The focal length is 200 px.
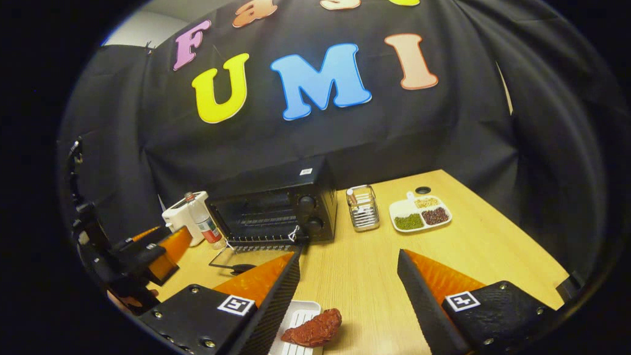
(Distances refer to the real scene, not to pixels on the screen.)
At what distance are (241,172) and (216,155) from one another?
15.7 centimetres

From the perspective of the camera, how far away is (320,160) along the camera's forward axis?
1.955ft

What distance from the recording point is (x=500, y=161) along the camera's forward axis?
53.7cm

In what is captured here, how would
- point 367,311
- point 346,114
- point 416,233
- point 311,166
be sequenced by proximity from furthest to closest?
1. point 346,114
2. point 311,166
3. point 416,233
4. point 367,311

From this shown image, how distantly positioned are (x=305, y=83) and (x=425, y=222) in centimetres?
66.9

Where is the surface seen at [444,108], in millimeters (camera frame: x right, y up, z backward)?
(490, 309, -592)

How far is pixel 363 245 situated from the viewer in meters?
0.41

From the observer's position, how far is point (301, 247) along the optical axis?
456mm

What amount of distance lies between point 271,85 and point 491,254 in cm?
90.4

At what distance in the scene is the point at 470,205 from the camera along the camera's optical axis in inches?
15.42

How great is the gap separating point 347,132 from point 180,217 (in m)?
0.70

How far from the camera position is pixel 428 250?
0.32 metres

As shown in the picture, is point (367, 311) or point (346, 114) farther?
point (346, 114)

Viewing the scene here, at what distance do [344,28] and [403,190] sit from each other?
2.512ft

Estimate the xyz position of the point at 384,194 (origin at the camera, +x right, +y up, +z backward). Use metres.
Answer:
(0.230, -0.068, -0.625)

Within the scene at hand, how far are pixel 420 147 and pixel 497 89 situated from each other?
499mm

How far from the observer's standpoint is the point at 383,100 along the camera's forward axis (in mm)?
641

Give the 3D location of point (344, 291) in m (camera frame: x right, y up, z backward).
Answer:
(0.044, -0.234, -0.297)

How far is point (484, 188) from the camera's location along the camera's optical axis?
592mm

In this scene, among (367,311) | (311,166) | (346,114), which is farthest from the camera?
(346,114)

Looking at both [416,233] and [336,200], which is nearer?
[416,233]

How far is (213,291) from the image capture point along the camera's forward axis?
75mm
